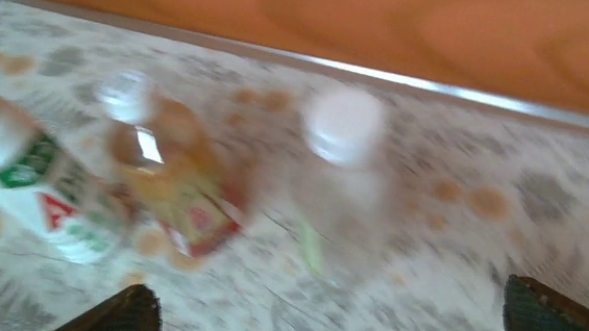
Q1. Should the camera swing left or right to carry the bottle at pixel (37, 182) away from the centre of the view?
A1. right

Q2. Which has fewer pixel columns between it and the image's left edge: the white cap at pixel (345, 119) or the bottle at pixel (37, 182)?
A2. the bottle

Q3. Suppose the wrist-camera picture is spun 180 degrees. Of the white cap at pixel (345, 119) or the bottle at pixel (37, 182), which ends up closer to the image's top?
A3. the bottle

